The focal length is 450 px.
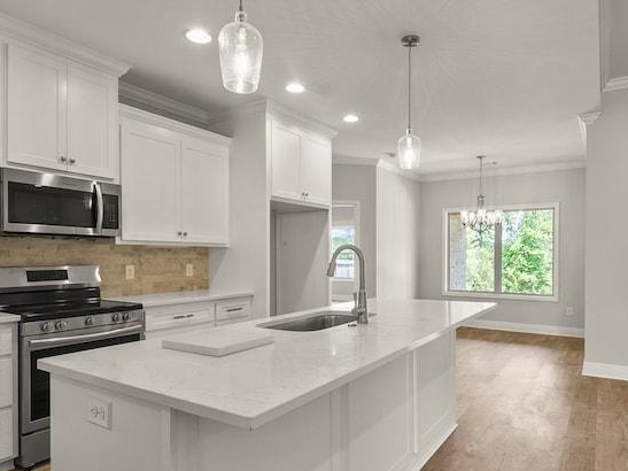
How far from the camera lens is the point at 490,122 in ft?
15.3

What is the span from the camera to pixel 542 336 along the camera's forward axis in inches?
258

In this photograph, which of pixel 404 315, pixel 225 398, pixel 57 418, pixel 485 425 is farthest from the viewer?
pixel 485 425

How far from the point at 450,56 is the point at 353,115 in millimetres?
1421

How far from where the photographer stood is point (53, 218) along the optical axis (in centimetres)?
287

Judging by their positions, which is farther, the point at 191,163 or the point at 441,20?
the point at 191,163

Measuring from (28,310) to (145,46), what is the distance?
176 cm

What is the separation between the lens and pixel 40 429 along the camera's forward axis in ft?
8.57

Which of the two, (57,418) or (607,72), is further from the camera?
(607,72)

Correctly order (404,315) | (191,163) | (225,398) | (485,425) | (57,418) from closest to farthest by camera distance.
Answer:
(225,398), (57,418), (404,315), (485,425), (191,163)

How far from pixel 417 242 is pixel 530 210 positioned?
1.89 m

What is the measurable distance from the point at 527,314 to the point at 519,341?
37.8 inches

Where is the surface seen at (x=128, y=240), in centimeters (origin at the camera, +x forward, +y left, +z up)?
(330, 133, -4)

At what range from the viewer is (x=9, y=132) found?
2.64 metres

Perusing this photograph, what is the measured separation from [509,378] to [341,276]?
10.3 feet

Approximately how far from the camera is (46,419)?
8.64ft

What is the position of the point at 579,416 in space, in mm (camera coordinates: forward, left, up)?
(3267, -1954, -1332)

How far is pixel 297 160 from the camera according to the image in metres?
4.34

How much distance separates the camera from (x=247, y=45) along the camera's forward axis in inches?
63.3

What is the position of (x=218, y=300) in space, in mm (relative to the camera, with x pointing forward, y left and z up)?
(3687, 767, -524)

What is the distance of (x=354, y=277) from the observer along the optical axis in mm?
6715

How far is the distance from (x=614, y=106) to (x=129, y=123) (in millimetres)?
4272

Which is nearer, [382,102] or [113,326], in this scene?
[113,326]
